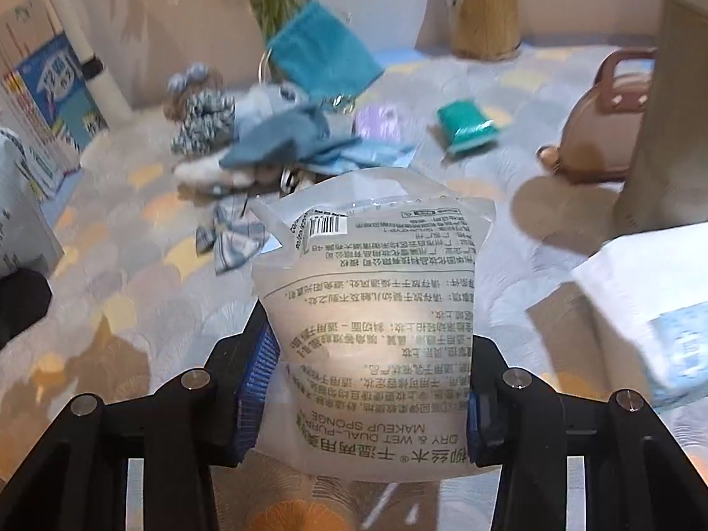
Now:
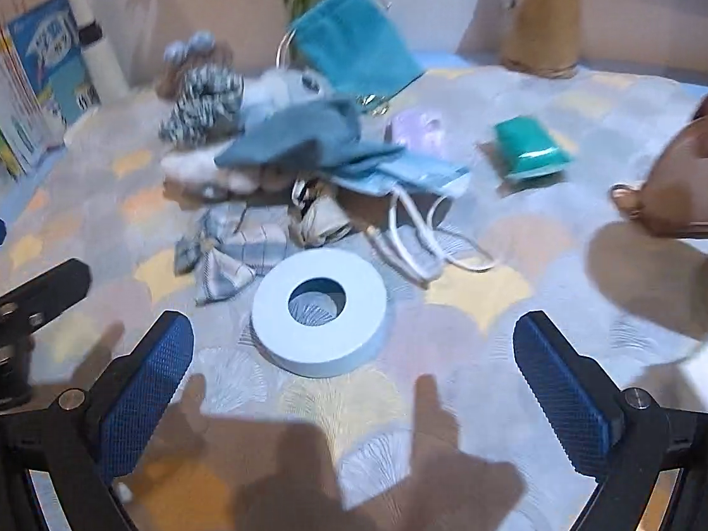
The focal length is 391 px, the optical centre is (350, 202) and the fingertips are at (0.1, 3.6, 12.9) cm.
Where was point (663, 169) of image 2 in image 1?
[572, 128]
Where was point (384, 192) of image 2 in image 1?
[346, 173]
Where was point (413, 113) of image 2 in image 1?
[373, 108]
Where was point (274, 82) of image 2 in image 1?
[259, 97]
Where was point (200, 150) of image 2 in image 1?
[206, 158]
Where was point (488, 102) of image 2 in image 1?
[439, 89]
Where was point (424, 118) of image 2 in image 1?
[381, 111]
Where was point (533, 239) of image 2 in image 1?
[471, 197]
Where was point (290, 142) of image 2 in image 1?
[274, 143]
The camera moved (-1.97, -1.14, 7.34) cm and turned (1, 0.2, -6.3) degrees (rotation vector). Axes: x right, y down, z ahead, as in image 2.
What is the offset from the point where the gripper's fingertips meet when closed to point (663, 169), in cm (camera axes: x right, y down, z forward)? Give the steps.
In image 1: (572, 128)
Lens distortion: too large to triangulate
Estimated depth ~ 17.5 cm
Right of the camera ~ 18.5 cm
Down from the camera ~ -2.0 cm
From the fingertips = (right, down, depth) - fingertips = (18.5, -2.0, 17.5) - (0.1, 3.6, 12.9) = (18.4, -5.6, 4.6) cm
Between the fingers? no
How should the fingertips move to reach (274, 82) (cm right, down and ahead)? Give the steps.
In image 1: (259, 97)
Lens distortion: too large to triangulate
Estimated depth ~ 28.8 cm
Right of the camera ~ -5.8 cm
Down from the camera ~ -9.3 cm
From the fingertips = (right, down, depth) - fingertips = (-5.8, -9.3, 28.8) - (0.1, 3.6, 12.9) = (-5.9, -12.9, 15.9) cm
Between the fingers? no
